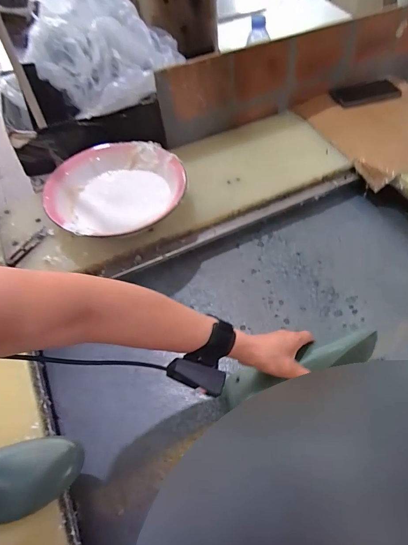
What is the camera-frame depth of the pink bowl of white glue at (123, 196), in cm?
66.7
